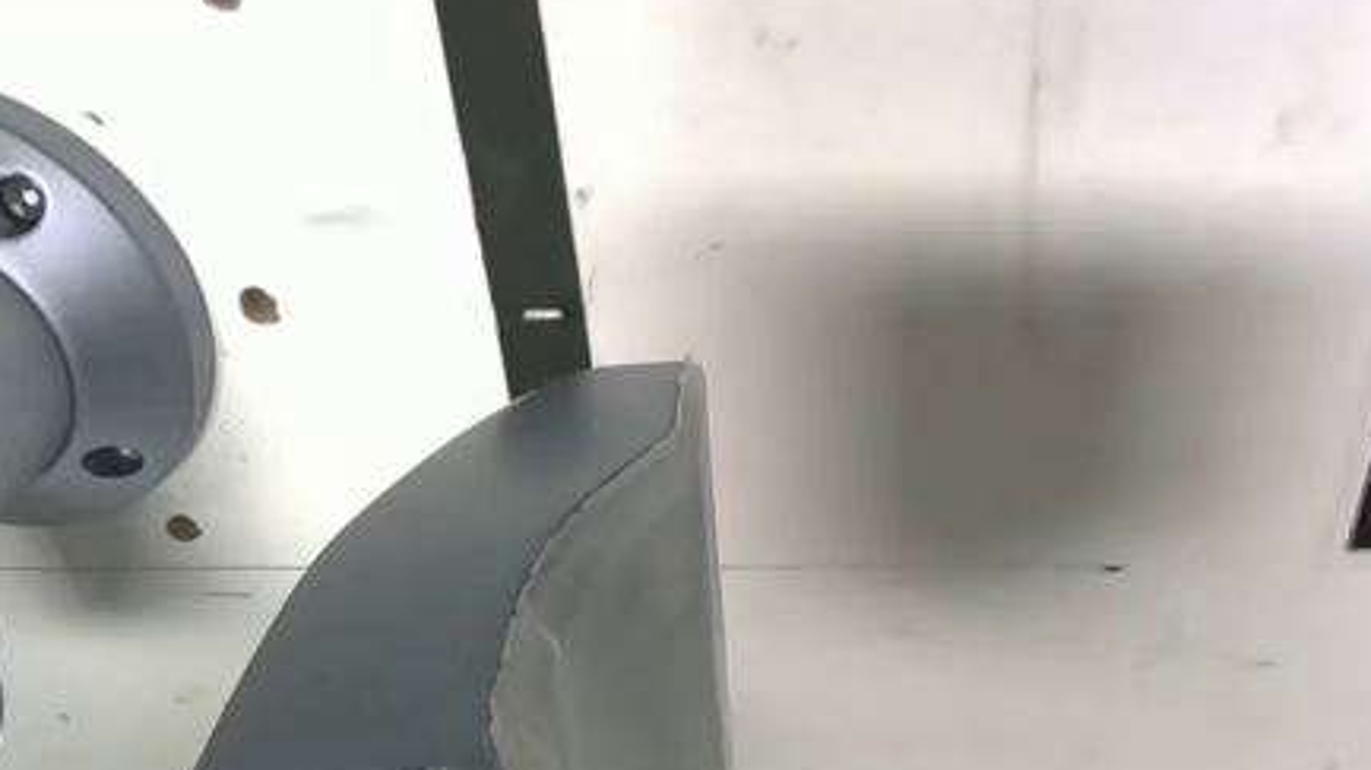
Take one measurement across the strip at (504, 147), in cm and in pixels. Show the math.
True size: about 1.9 cm
Opposite edges: (464, 154), (558, 139)
Size in the image = sqrt((558 - 464)^2 + (154 - 139)^2) = 95 px
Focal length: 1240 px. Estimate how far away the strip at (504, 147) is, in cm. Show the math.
Depth = focal length * true size / size in the image = 1240 * 1.9 / 95 = 24.8 cm
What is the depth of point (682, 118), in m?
0.239
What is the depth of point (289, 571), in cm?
31.3
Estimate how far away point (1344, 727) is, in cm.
31.4
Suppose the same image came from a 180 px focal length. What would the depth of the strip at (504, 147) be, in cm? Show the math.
Depth = focal length * true size / size in the image = 180 * 1.9 / 95 = 3.6 cm
